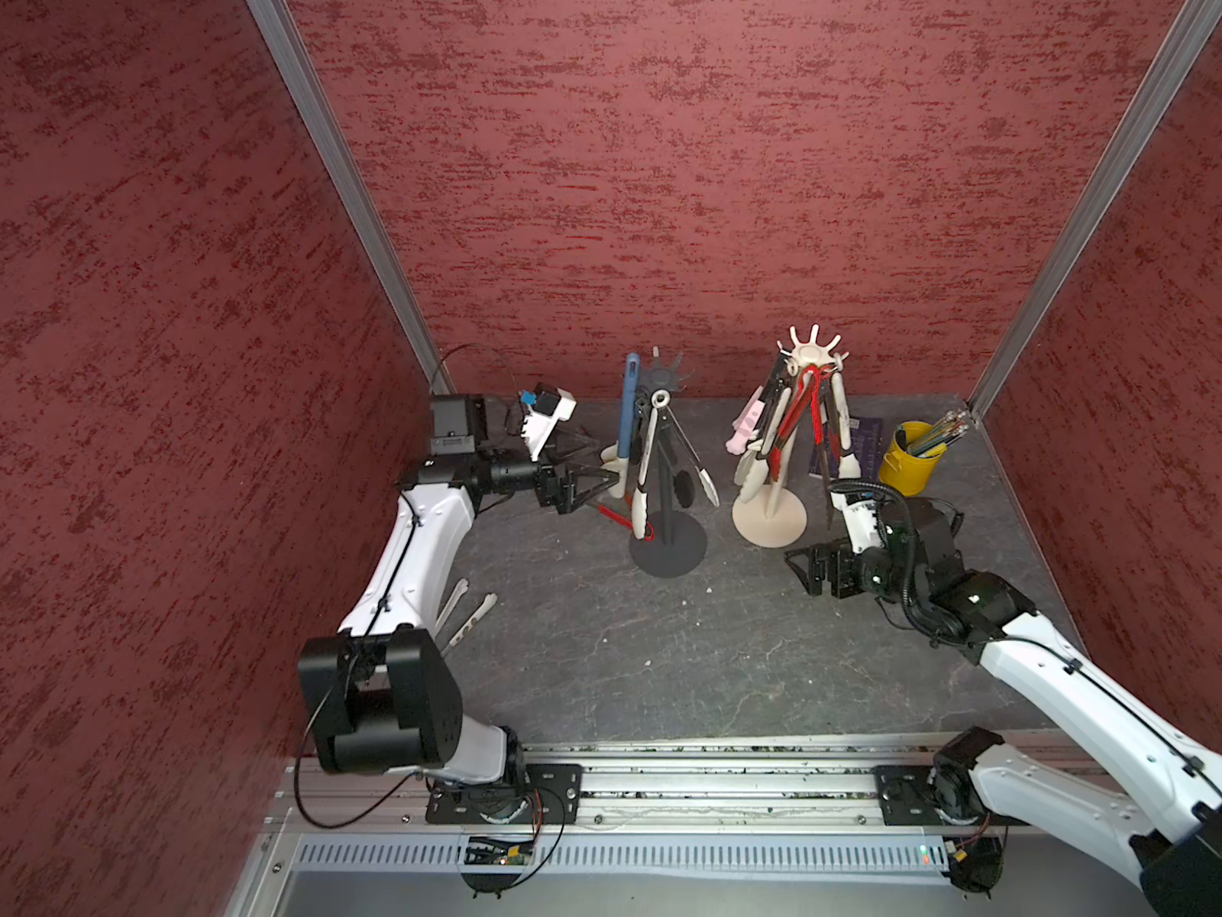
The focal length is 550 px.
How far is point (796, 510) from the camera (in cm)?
105.0
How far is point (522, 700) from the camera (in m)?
0.838
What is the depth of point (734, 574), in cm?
96.9
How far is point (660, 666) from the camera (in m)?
0.868
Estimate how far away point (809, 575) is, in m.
0.694
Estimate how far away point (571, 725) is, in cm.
81.4
